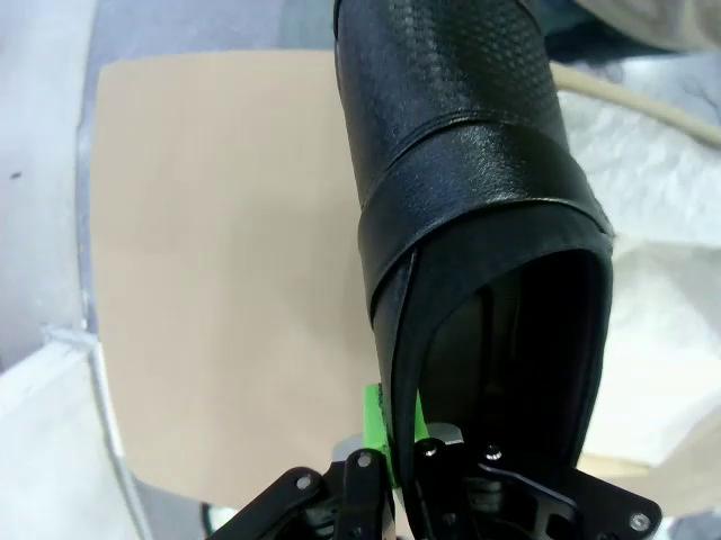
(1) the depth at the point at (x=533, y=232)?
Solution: Roughly 0.085 m from the viewpoint.
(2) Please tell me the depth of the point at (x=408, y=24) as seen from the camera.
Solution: Estimated at 0.110 m.
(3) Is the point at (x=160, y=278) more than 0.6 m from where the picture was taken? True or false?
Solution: False
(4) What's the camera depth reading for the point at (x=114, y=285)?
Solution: About 0.427 m from the camera.
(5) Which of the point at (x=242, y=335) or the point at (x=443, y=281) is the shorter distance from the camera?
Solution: The closer one is the point at (x=443, y=281).
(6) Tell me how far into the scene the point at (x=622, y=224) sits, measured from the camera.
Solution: The point at (x=622, y=224) sits about 0.284 m away.
